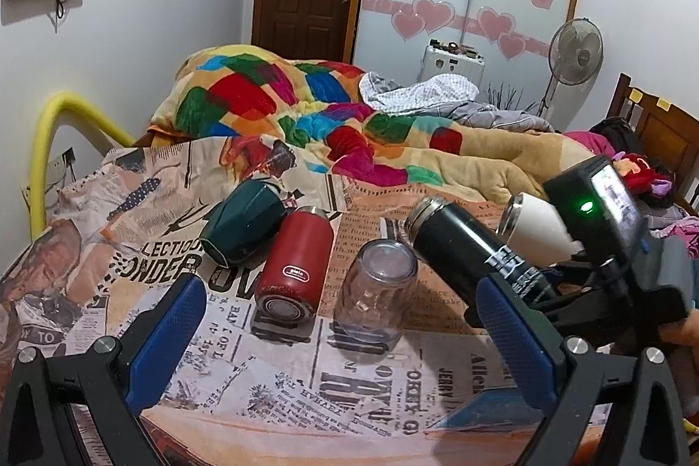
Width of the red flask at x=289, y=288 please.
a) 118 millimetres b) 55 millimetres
b
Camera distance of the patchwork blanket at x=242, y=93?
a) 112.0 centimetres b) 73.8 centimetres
b
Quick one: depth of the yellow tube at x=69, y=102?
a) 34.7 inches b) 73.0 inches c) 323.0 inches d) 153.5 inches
a
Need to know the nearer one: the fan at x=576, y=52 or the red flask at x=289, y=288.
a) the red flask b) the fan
a
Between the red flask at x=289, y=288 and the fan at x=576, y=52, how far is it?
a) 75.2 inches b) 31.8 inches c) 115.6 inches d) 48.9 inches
a
